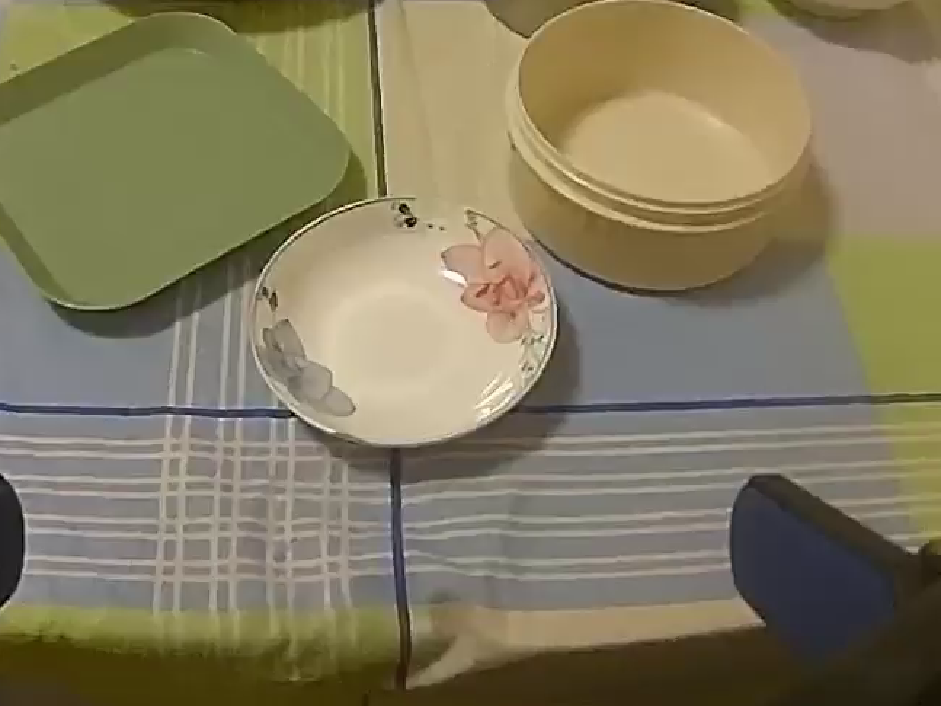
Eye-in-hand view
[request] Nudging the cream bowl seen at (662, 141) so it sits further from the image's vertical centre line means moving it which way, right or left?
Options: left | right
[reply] right
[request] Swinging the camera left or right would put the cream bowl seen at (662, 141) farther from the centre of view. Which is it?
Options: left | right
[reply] left
